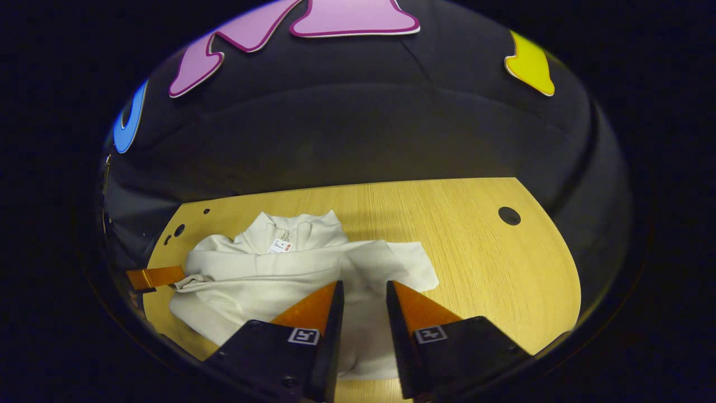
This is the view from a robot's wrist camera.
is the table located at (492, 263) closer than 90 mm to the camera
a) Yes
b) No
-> b) No
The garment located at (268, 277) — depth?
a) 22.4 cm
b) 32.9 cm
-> a) 22.4 cm
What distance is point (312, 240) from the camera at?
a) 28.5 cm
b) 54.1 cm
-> a) 28.5 cm
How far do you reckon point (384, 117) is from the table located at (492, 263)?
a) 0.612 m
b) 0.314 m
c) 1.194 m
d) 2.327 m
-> b) 0.314 m
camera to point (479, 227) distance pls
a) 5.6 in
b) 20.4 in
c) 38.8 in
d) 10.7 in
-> d) 10.7 in
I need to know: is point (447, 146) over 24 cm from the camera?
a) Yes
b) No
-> a) Yes
